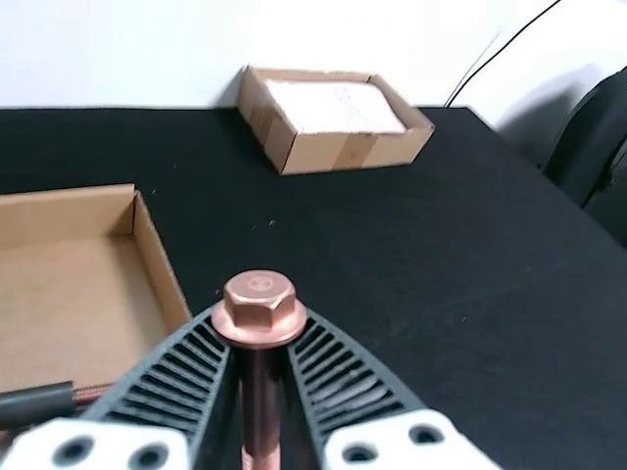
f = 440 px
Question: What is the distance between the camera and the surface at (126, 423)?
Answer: The depth is 8.2 cm.

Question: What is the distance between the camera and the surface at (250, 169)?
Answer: The depth is 51.7 cm.

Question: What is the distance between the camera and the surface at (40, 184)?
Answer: The depth is 40.9 cm.

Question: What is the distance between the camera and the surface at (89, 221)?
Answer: The depth is 36.6 cm.

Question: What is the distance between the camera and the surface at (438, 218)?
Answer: The depth is 54.3 cm.

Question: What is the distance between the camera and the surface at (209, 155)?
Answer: The depth is 51.3 cm.

